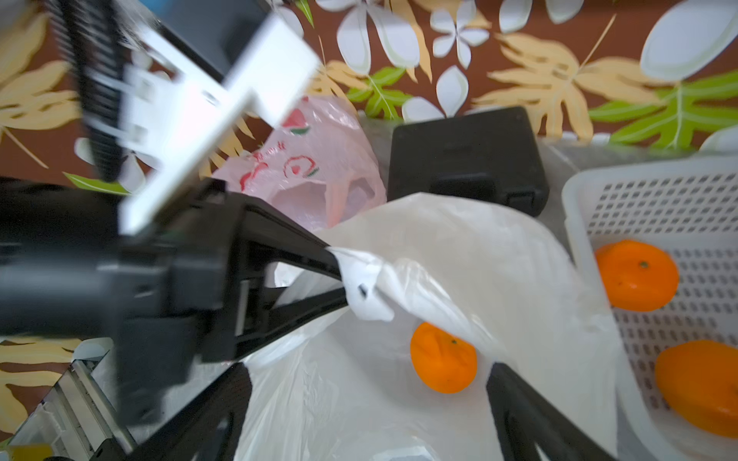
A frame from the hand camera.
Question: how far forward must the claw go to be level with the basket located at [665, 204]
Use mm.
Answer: 232mm

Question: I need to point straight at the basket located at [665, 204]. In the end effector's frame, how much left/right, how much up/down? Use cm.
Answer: 35.6cm to the right / 2.5cm down

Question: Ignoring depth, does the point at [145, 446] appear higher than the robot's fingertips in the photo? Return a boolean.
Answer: false

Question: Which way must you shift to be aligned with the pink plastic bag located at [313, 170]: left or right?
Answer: left

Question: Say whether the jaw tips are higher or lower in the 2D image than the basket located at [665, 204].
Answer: lower

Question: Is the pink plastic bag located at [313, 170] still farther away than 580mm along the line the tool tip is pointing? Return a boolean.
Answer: false

